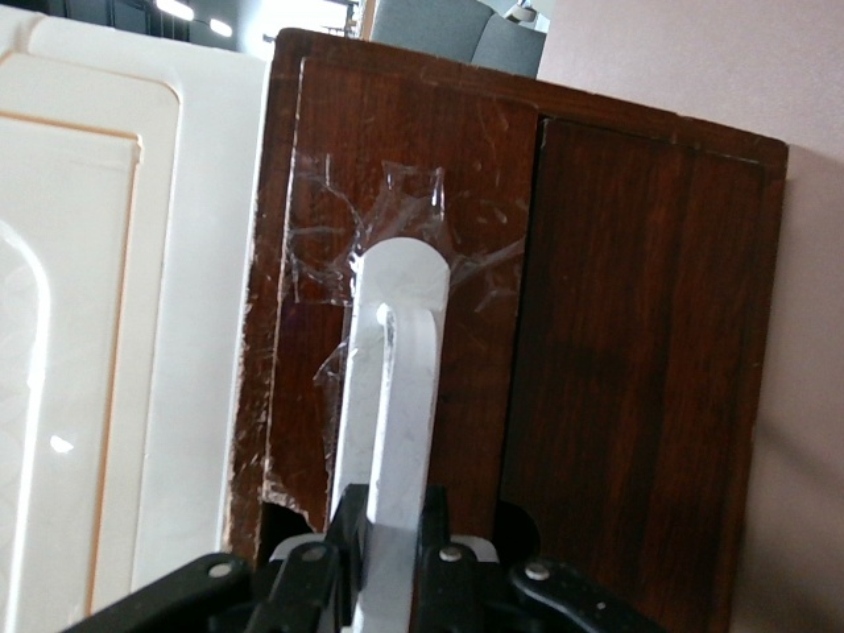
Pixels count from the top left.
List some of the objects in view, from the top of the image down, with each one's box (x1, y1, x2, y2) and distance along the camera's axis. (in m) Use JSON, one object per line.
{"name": "gray sofa", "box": [372, 0, 545, 78], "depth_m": 1.259}
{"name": "dark brown wooden cabinet", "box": [228, 32, 786, 632], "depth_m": 0.198}

